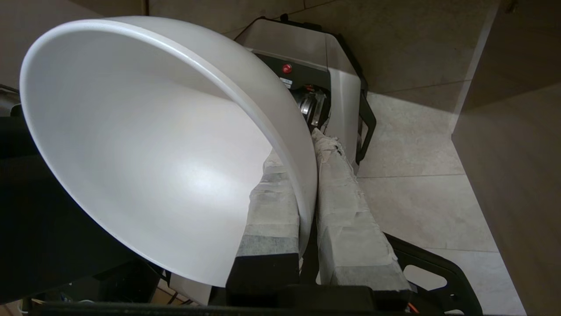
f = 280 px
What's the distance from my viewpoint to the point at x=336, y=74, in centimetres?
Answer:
77.0 cm
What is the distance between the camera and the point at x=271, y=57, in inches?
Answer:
32.2 in
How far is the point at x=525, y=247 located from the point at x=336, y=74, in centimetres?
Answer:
55.3 cm
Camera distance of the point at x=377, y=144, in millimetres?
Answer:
1043 mm
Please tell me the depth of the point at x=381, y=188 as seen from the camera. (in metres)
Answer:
1.101 m
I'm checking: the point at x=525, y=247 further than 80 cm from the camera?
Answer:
no
